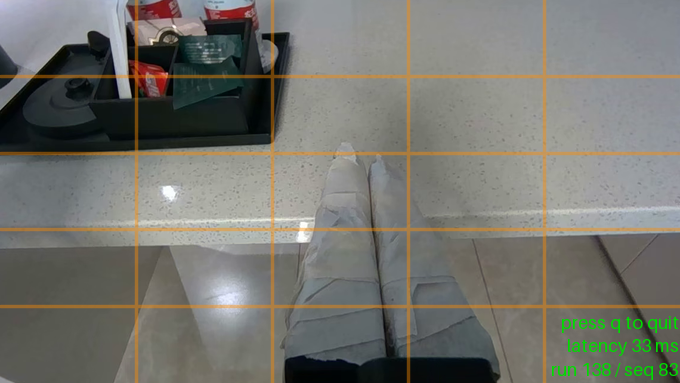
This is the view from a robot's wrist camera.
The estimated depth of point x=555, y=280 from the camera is 129 cm.
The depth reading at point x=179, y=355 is 117 cm.
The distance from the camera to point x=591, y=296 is 125 cm.
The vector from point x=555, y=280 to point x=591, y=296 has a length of 11 cm.
